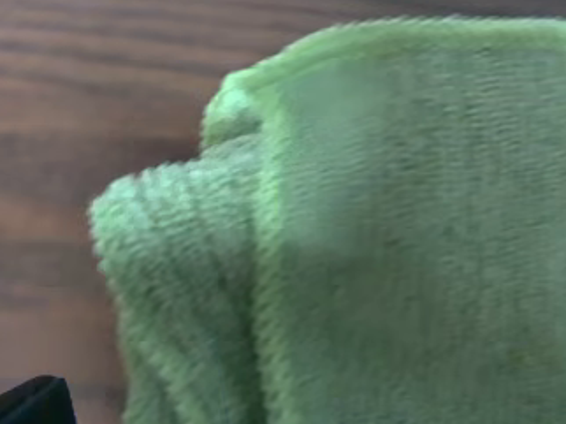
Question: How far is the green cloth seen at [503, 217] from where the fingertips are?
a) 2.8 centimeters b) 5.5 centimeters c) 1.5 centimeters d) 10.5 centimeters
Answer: b)

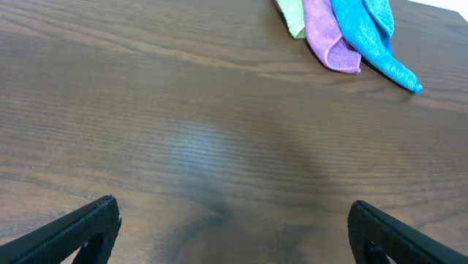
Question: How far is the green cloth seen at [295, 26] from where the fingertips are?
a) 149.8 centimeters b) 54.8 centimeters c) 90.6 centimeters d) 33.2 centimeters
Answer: d)

